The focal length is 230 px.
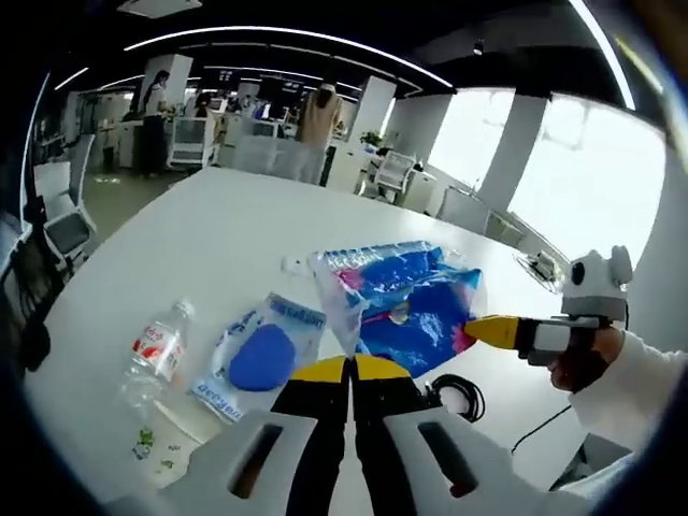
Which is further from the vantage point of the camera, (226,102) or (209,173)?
(226,102)

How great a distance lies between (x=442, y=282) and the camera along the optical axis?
0.169m

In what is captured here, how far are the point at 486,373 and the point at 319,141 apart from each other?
265.2 cm

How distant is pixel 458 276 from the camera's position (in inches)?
6.98

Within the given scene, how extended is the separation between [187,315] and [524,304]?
96.1 cm

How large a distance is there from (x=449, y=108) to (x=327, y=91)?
285.1 centimetres

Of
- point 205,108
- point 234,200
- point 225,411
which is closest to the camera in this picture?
point 225,411

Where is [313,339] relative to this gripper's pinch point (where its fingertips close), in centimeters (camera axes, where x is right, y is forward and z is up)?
(-5.1, 18.3, -7.0)

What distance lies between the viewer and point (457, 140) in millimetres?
3267

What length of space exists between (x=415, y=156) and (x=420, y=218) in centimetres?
405.0

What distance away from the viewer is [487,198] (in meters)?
2.558

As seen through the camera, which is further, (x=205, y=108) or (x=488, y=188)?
(x=488, y=188)

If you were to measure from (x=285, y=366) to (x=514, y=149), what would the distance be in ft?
10.649

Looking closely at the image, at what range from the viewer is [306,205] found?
2.399ft

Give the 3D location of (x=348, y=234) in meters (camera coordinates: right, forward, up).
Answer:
(-0.006, 0.642, 0.057)

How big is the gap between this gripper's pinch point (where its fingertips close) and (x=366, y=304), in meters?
0.031

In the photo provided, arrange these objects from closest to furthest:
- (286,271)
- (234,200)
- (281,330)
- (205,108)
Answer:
(281,330), (286,271), (234,200), (205,108)

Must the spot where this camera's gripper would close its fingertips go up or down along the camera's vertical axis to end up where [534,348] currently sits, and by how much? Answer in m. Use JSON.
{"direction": "down", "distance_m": 0.023}

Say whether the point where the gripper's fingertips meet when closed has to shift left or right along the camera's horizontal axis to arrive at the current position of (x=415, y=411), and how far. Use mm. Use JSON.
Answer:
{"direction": "right", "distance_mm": 24}

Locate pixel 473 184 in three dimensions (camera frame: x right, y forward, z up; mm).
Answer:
(1792, 2863, 1033)

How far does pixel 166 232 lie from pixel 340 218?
0.513m

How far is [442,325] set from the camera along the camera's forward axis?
0.542ft

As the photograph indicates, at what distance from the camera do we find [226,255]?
407 millimetres

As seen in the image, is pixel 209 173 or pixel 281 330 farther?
pixel 209 173

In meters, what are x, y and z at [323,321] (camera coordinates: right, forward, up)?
(-0.041, 0.328, -0.100)

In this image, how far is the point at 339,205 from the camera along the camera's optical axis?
32.15 inches

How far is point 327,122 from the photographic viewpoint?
2.270 metres
